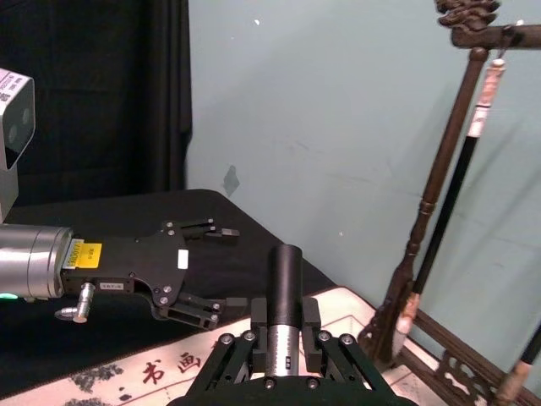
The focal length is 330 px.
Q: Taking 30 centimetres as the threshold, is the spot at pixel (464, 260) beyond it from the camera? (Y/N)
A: Y
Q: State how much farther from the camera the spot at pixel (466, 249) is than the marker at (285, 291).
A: 20.3 centimetres
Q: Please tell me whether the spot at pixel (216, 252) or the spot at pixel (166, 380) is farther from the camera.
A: the spot at pixel (216, 252)
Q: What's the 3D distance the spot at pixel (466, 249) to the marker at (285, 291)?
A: 29.3 centimetres
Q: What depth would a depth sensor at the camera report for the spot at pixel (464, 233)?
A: 36.6 centimetres
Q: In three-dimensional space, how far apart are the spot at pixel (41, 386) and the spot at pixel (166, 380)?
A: 11.2 centimetres
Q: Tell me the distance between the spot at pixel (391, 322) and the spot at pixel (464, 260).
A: 12.3 centimetres
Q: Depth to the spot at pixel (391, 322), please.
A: 32.0 centimetres
